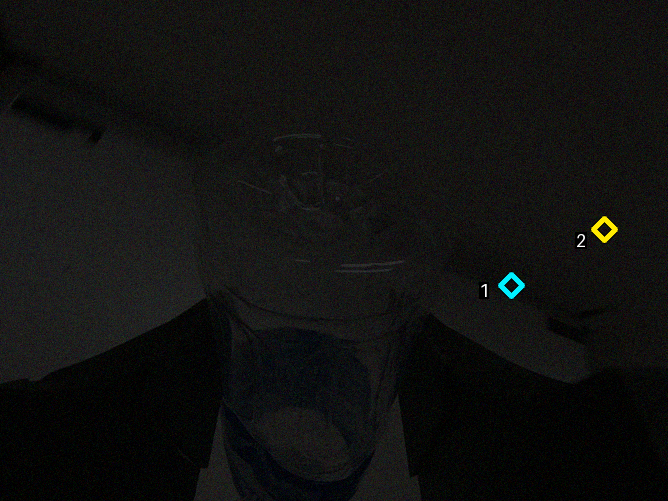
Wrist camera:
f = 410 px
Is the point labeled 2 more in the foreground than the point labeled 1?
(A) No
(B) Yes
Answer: (B)
